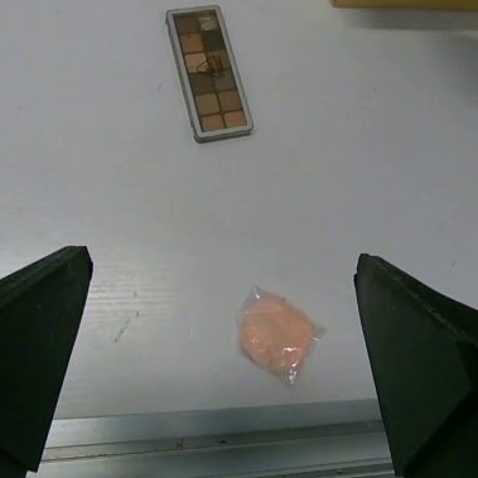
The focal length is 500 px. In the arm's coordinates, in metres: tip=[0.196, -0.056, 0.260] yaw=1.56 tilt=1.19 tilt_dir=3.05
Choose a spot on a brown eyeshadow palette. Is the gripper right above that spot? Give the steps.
Brown eyeshadow palette: at (204, 57)
Where the gripper would land: (171, 321)
Gap right in the picture ≈ 0.018 m
Gap up in the picture ≈ 0.233 m
Picture right, in the arm's axes = (cos(yaw), sin(yaw)) = (cos(1.56), sin(1.56)) = (0.011, 1.000)
Picture up, in the arm's axes = (-sin(yaw), cos(yaw)) = (-1.000, 0.011)
Move = gap right × picture right + gap up × picture up = 0.018 × (0.011, 1.000) + 0.233 × (-1.000, 0.011) = (-0.233, 0.021) m
New position = tip + move = (0.196, -0.056) + (-0.233, 0.021) = (-0.037, -0.035) m
Length of the move = √((-0.233)² + 0.021²) = 0.234 m
Lined up (within 0.02 m)? 0.234 ≥ 0.02, so no
